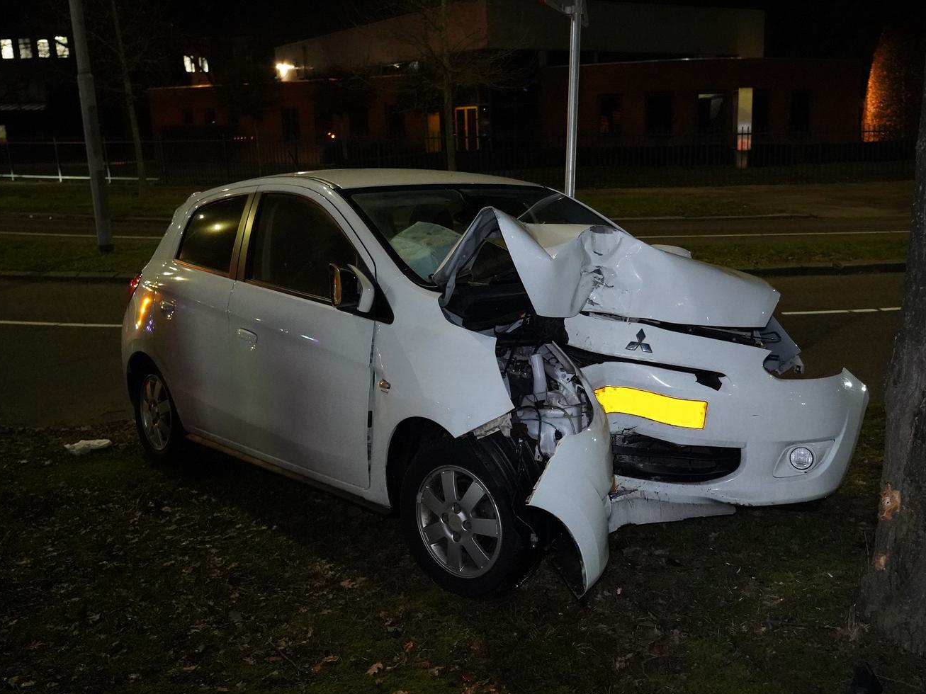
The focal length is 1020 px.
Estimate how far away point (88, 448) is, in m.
6.566
